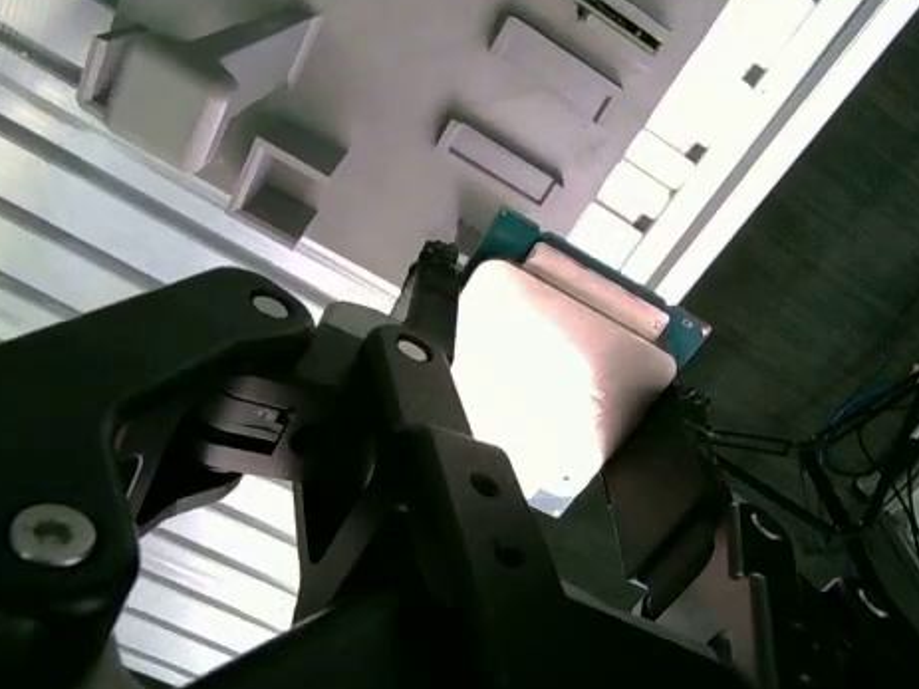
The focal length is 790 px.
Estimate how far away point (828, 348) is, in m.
1.347
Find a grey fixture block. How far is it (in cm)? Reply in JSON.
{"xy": [584, 88], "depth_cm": 33.1}
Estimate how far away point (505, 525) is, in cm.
8.2
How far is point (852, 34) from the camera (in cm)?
33.3
